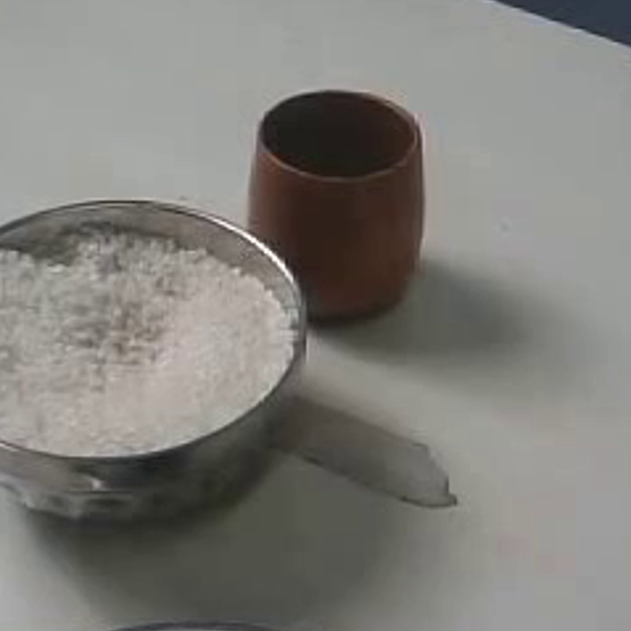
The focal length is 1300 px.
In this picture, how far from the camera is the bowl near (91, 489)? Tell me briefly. Approximately 0.422 metres.
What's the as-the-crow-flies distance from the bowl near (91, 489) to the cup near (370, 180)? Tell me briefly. Best guess: 0.167 metres.
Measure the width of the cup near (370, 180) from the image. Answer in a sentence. It's about 0.071 metres across.
